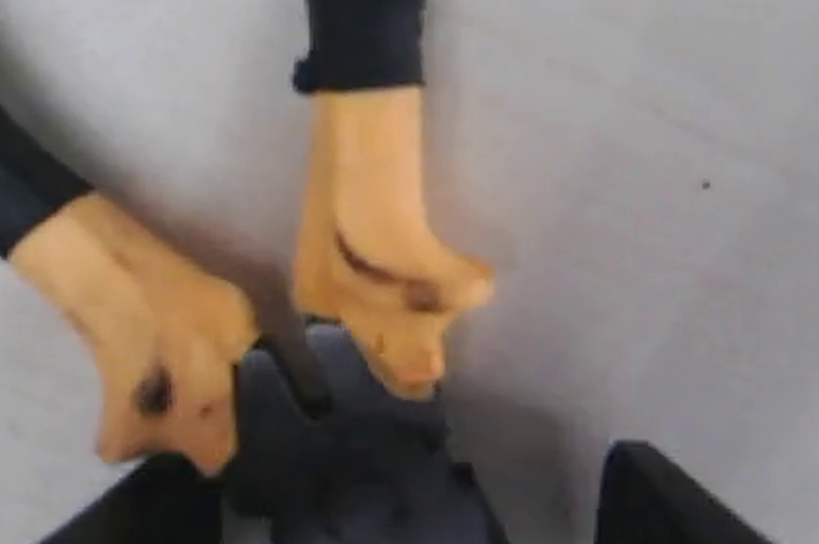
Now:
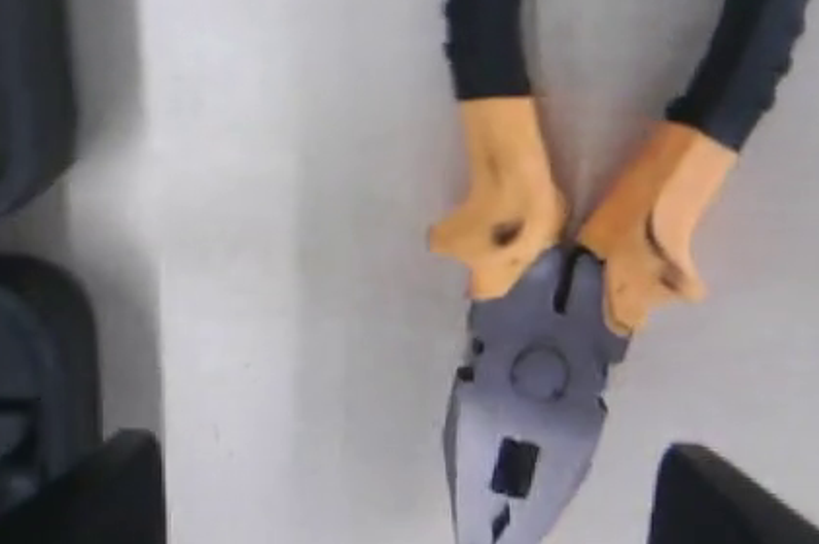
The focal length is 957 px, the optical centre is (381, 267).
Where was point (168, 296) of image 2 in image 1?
out of view
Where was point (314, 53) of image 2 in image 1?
out of view
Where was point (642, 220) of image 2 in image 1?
moved
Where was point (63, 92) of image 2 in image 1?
out of view
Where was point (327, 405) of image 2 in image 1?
out of view
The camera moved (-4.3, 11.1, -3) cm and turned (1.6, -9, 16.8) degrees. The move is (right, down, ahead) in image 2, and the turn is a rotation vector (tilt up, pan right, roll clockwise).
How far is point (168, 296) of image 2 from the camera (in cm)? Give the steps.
Match in image 1: out of view, so can't triangulate
Estimated depth ≈ 17.3 cm
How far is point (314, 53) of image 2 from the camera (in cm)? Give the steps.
Match in image 1: out of view, so can't triangulate
Estimated depth ≈ 15.9 cm
